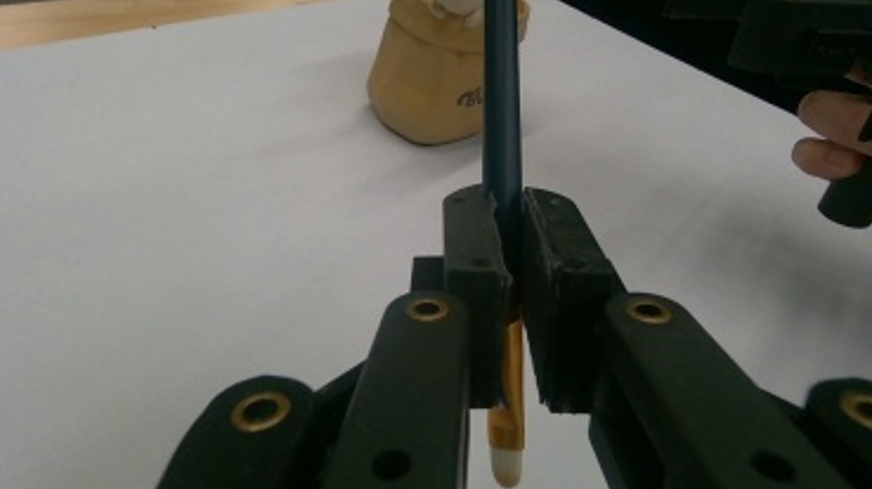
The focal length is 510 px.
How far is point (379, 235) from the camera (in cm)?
24.1
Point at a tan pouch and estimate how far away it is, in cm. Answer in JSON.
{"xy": [426, 72], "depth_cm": 27.2}
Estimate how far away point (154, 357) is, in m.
0.17
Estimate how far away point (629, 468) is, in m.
0.07
